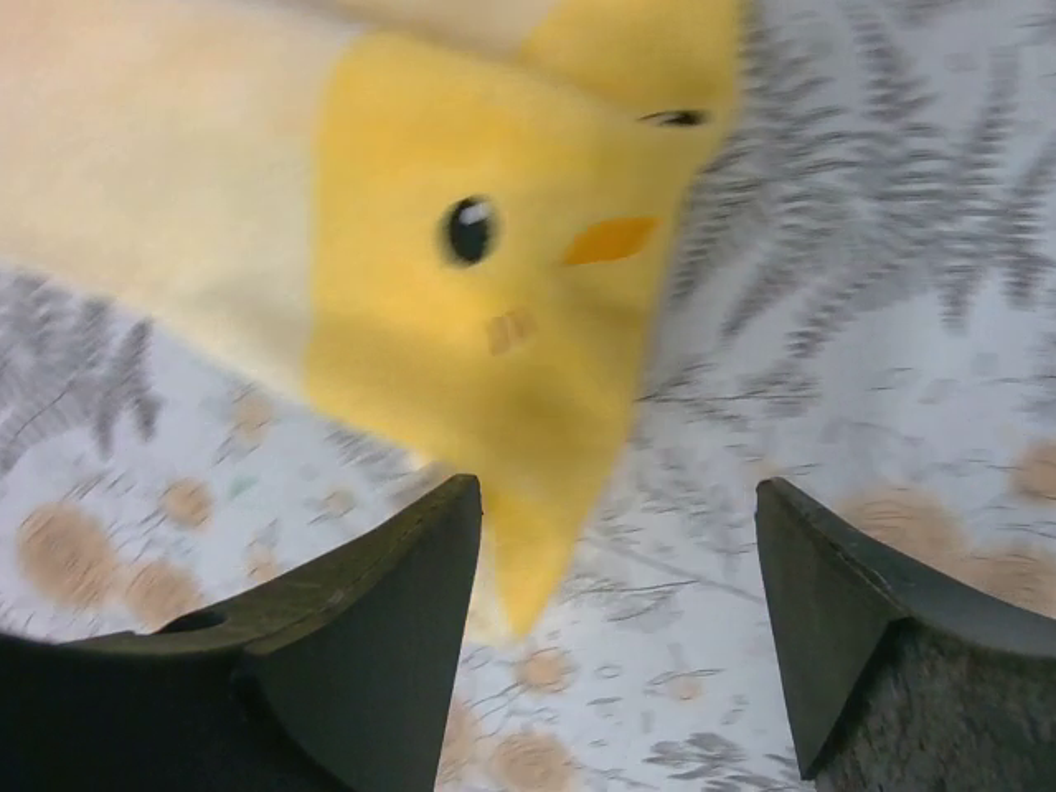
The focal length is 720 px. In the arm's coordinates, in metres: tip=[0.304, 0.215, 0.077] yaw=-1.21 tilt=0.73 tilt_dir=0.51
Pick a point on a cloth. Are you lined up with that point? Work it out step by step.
Cloth: pixel (373, 202)
Going straight down, the gripper lands at: (651, 421)
Error right in the image ≈ -0.081 m
Error up in the image ≈ 0.067 m
Image right, in the arm's axes = (cos(yaw), sin(yaw)) = (cos(-1.21), sin(-1.21)) = (0.353, -0.936)
Image up, in the arm's axes = (-sin(yaw), cos(yaw)) = (0.936, 0.353)
Move = error right × image right + error up × image up = -0.081 × (0.353, -0.936) + 0.067 × (0.936, 0.353) = (0.034, 0.099) m
Target = tip + move = (0.304, 0.215) + (0.034, 0.099) = (0.338, 0.314) m
Length of the move = √(0.034² + 0.099²) = 0.105 m
Lined up (within 0.02 m)? 0.105 ≥ 0.02, so no
